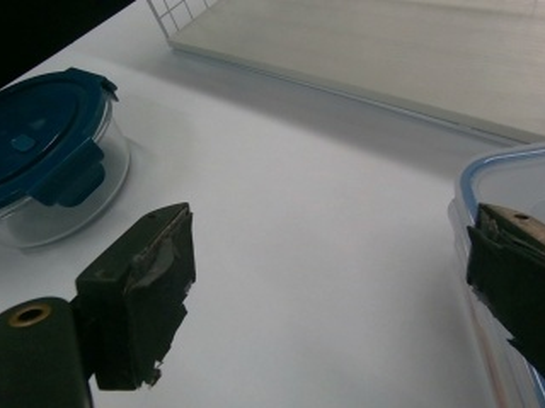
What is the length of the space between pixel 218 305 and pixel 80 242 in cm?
13.1

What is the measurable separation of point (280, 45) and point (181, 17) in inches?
7.71

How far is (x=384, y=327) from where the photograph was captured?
192mm

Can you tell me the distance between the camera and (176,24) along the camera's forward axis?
1.442 feet

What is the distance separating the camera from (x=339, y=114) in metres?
0.296

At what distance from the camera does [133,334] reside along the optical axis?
0.069 meters

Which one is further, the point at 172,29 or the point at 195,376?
the point at 172,29

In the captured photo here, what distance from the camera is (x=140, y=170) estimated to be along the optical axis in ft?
1.049

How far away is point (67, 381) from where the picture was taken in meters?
0.051

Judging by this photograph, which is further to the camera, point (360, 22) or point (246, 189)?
point (360, 22)

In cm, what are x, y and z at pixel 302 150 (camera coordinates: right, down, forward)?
(2.3, -4.1, 28.3)

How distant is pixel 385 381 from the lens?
0.176m

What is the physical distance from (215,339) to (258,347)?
0.026 meters

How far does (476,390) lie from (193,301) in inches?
6.29

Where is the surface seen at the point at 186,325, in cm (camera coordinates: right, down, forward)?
(-5.0, 7.2, 22.3)

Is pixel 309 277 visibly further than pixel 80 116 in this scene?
No

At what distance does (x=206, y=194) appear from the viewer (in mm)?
283

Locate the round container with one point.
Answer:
(14, 153)
